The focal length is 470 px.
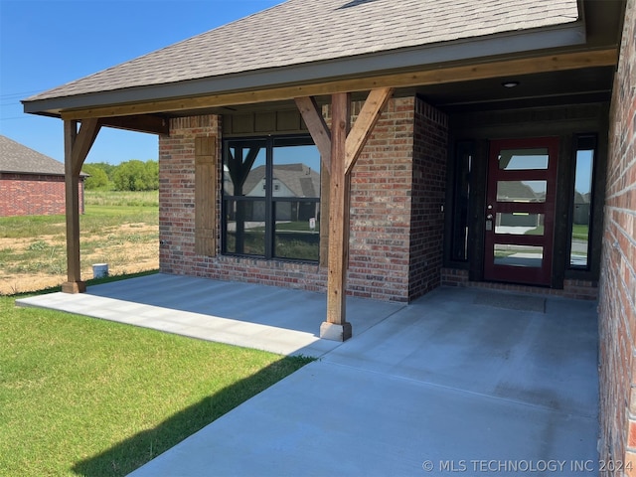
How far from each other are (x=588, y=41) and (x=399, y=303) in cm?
387

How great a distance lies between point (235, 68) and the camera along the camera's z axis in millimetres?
4871

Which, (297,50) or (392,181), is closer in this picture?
(297,50)

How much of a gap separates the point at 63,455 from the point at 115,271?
8021 millimetres

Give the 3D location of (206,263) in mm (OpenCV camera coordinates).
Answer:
(-1915, 434, 8039)

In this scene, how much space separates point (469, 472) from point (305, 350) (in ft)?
6.92

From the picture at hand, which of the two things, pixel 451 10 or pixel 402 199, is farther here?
pixel 402 199

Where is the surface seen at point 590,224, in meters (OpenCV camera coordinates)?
(3.76, -0.20, 6.48)

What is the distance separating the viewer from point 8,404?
3281mm

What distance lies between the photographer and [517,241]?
22.9ft

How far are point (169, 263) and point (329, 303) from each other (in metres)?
4.63

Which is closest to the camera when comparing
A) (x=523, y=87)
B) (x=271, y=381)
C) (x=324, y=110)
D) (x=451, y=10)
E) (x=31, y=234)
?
(x=271, y=381)

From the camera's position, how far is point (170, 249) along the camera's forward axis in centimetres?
843

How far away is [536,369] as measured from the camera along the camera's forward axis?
13.0 feet

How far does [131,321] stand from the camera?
5.31m

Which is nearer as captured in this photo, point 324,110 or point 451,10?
point 451,10

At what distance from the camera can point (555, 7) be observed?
3.53 m

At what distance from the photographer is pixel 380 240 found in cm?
648

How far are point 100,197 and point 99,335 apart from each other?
51812 millimetres

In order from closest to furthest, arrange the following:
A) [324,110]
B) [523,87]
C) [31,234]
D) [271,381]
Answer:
[271,381] → [523,87] → [324,110] → [31,234]

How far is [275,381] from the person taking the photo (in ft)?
12.1

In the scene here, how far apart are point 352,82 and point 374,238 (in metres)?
2.57

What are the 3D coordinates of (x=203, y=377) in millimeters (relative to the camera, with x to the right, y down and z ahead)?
(-925, 1117, 3781)
